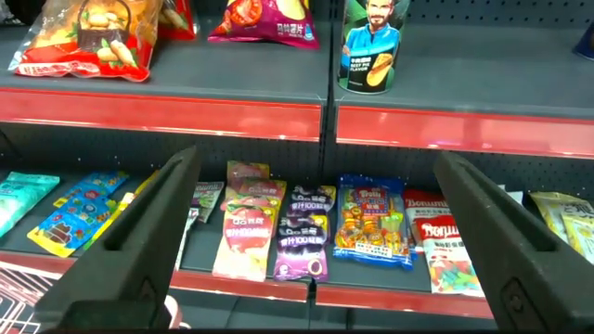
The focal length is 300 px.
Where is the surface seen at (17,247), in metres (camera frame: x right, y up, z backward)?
(-0.640, -0.175, -0.705)

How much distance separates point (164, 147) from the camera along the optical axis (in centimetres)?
78.8

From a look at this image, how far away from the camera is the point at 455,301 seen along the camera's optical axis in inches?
23.46

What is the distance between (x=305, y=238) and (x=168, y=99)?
418mm

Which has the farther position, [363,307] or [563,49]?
[363,307]

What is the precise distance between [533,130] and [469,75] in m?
0.107

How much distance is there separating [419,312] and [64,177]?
0.956 meters

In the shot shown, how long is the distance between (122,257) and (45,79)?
426 mm

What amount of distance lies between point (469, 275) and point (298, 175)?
1.421 ft

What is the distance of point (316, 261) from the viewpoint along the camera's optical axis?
0.617m

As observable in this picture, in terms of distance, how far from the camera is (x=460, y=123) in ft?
1.054

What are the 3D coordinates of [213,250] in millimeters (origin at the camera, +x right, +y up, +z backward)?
(-173, -166, -646)

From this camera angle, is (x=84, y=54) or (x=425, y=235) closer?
(x=84, y=54)

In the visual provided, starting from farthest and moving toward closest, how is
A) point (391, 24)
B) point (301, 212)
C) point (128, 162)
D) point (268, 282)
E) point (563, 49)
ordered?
1. point (128, 162)
2. point (301, 212)
3. point (268, 282)
4. point (563, 49)
5. point (391, 24)

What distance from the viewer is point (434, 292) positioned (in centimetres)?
59.2

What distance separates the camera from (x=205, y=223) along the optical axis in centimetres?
68.8

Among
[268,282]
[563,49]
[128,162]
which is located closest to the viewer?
[563,49]

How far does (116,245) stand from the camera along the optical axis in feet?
0.261

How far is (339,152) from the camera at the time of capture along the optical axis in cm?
73.9

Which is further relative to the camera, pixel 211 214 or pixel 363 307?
pixel 211 214

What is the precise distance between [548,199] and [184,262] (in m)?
0.872

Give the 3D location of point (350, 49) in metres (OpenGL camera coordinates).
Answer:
(0.059, 0.130, -0.324)

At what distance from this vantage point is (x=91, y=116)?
36.3 cm
